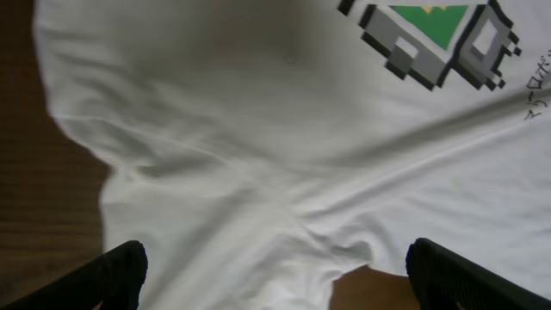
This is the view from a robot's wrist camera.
Where along the depth axis is point (2, 149), counting from the camera in m? Leave out the unit. 0.152
What distance separates point (223, 198) from the camera in m? Leave out the unit. 0.185
Please report the distance between the lens and point (90, 226). I need it in m. Leave out the unit. 0.168
How far is point (223, 198) away from point (264, 257) in m? Leave out the unit. 0.053
How far is point (264, 257) from where the picture was taken in m? Leave out the unit. 0.199
What distance separates point (233, 126) from the camera in m? Leave out the unit. 0.180
Let me check the distance from point (318, 152) to point (233, 126). I need it in m. Leave out the unit. 0.061
Tell me the distance from the camera to point (15, 165). I need it in m. Leave out the unit. 0.154
